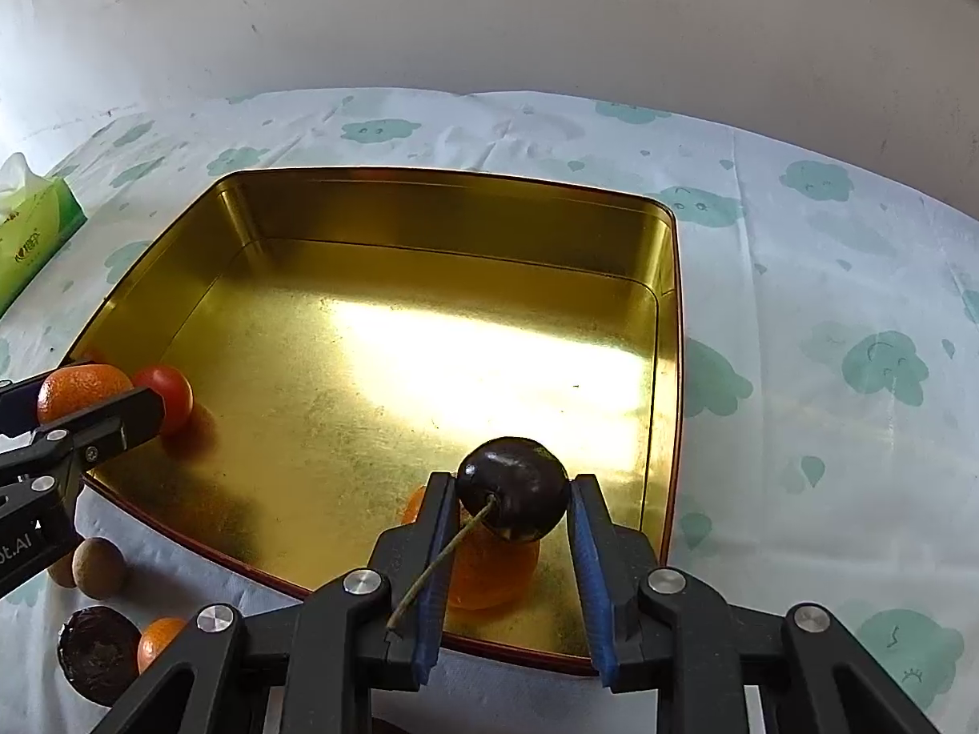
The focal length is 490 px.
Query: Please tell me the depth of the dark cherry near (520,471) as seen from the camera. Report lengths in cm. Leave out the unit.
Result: 11.2
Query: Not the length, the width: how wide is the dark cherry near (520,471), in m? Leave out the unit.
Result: 0.027
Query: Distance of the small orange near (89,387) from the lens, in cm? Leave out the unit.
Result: 12.5
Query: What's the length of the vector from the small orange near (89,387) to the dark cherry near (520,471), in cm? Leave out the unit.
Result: 15.2
